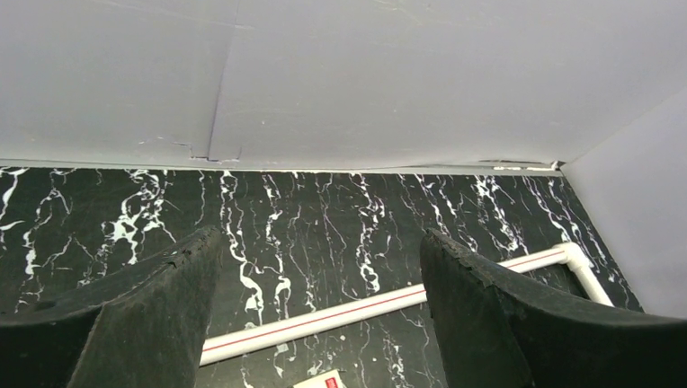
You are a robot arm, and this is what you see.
Question: i need the depth for point (464,45)
Measure in millimeters. No need to be exact. Reply in plain English.
Answer: Point (464,45) appears at a camera distance of 500 mm.

Question: Estimate depth: point (585,311). Measure in millimeters. No need to be exact. Reply in plain English.
Answer: From the viewpoint of this photo, point (585,311) is 73 mm away.

Question: Is point (244,19) farther from the camera than point (264,359), or is it the other way around? Reply in plain English.
Answer: Of point (244,19) and point (264,359), the more remote from the camera is point (264,359).

Question: From this vantage point, how far off is point (389,41)? Measure in millimeters. No need to be exact. Reply in plain English.
Answer: From the lens, point (389,41) is about 458 mm away.

Question: Depth estimate for point (13,192), please. Measure in millimeters. No need to be exact. Reply in plain English.
Answer: The depth at point (13,192) is 440 mm.

Question: depth of point (81,281)
Measure in millimeters. No need to be exact. Reply in plain English.
Answer: The estimated depth of point (81,281) from the camera is 419 mm.

